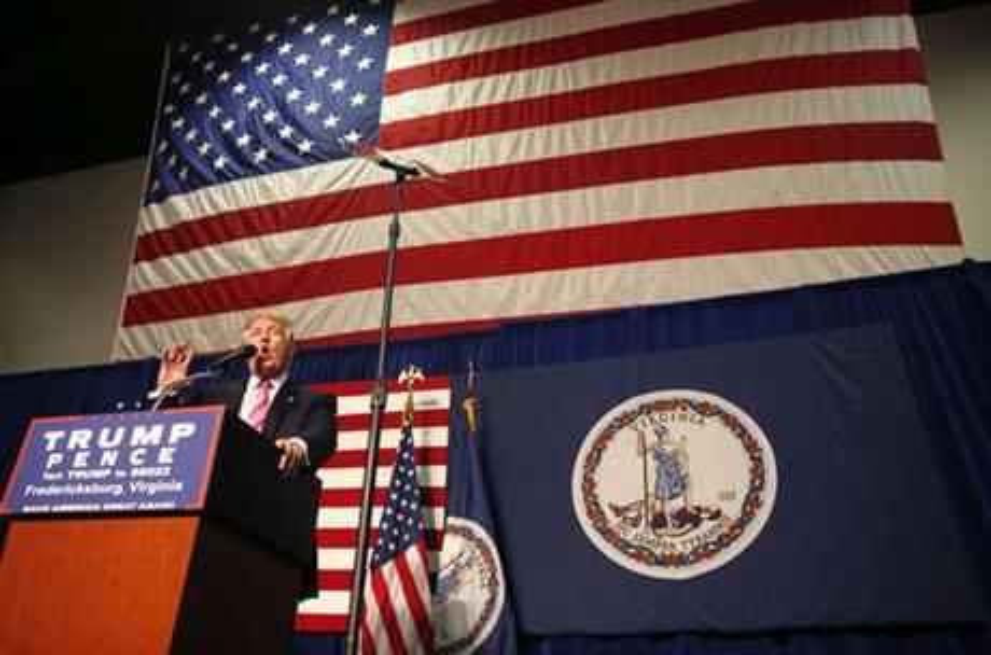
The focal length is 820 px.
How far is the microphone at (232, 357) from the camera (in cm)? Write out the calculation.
Opposite edges: (210, 370), (256, 346)
Physical size across the view ≈ 12.7 cm
Apparent size = √((256 − 210)² + (370 − 346)²) = 52 px
Distance from the camera = focal length × physical size / apparent size = 820 × 12.7 / 52 = 200.3 cm
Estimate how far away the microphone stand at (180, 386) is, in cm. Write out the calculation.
Opposite edges: (149, 409), (218, 368)
Physical size across the view ≈ 17.4 cm
Apparent size = √((218 − 149)² + (409 − 368)²) = 80 px
Distance from the camera = focal length × physical size / apparent size = 820 × 17.4 / 80 = 178.3 cm
